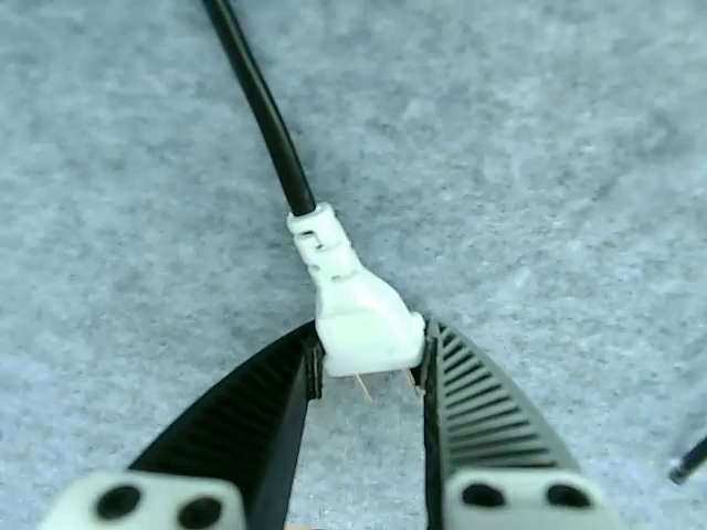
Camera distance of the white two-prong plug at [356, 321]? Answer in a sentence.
In this image, the depth of the white two-prong plug at [356, 321] is roughly 118 mm.
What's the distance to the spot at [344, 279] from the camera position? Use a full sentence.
The camera's distance to the spot at [344, 279] comes out to 113 mm.
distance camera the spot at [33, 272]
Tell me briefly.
The depth of the spot at [33, 272] is 136 mm.
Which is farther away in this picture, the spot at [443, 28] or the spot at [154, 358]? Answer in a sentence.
Comparing the spot at [443, 28] with the spot at [154, 358], the object at greater depth is the spot at [154, 358].
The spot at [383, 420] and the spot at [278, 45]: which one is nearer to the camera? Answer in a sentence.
Comparing the spot at [383, 420] and the spot at [278, 45], the smaller distance from the camera belongs to the spot at [278, 45].
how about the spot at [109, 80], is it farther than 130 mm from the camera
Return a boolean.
false
